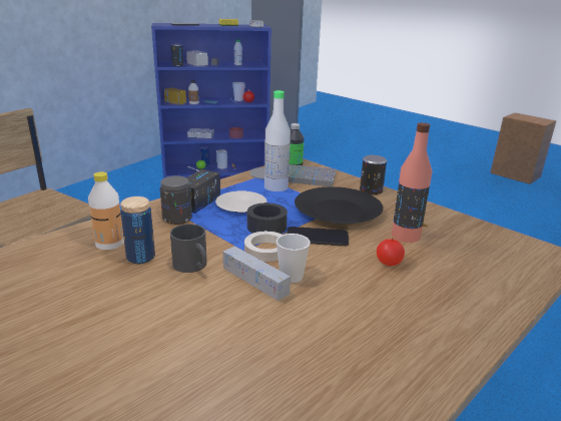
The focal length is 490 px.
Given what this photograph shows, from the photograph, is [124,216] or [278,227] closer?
[124,216]

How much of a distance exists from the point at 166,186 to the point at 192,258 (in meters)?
0.264

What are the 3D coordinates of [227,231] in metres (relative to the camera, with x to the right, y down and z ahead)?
(-0.138, 0.054, 1.297)

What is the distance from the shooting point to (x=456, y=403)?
78.6 cm

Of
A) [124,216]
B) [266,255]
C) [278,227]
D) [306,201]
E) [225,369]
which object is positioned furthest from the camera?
[306,201]

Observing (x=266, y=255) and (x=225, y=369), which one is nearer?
(x=225, y=369)

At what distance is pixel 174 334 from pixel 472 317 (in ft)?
1.936

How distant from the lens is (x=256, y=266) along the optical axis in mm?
1060

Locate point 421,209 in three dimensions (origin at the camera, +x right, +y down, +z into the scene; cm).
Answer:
(35.3, -0.1, 123.7)

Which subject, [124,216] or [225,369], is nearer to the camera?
[225,369]

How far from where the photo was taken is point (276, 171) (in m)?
1.518

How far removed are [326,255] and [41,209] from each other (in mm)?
1537

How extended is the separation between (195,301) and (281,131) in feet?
2.107

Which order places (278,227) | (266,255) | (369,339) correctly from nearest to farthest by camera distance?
(369,339), (266,255), (278,227)

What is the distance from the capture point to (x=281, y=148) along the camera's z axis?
1488 millimetres

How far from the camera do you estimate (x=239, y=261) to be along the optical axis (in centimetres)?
107.8

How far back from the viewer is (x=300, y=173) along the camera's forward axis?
1642 millimetres

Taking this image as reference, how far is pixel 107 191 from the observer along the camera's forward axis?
1.148 meters

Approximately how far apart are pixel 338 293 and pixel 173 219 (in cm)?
50.3

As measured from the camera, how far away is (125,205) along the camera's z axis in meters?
1.080

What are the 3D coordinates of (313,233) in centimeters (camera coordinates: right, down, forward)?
(8.5, 5.9, 128.3)

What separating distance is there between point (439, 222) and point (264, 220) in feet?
1.653

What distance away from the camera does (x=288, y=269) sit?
1068mm
